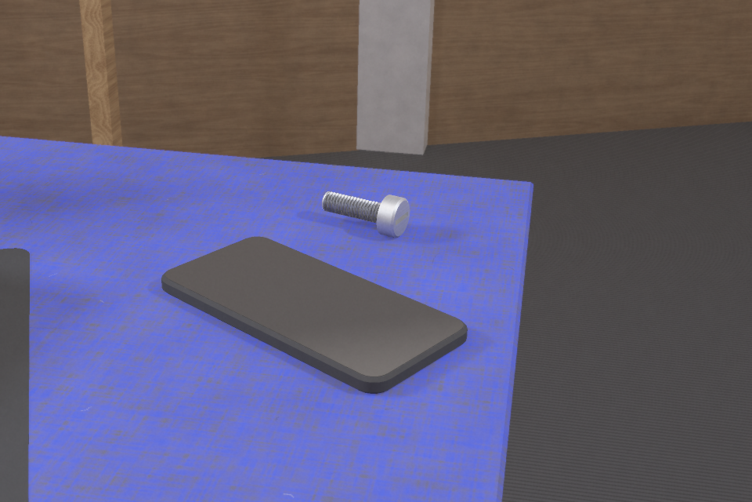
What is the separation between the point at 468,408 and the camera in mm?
438

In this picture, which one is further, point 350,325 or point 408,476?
point 350,325

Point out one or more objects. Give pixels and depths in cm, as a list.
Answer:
- phone [317,312]: 49.1 cm

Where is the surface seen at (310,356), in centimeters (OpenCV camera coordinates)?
(-2.9, 4.6, 46.0)

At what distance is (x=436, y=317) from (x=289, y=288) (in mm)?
75

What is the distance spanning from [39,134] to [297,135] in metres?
0.743

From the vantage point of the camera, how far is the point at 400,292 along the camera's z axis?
530 mm

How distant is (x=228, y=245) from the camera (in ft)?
1.885

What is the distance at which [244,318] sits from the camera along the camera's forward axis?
48.6cm

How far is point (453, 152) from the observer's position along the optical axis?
10.738 feet

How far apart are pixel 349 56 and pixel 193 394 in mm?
2766

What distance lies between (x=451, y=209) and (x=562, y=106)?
112.82 inches

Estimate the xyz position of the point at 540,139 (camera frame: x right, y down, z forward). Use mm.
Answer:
(532, -360, 3408)

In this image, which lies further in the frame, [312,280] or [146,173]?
[146,173]

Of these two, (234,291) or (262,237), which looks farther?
(262,237)

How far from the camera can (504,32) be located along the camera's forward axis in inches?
127.50

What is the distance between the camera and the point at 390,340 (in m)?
0.470

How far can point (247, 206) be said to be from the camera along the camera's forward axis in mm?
623
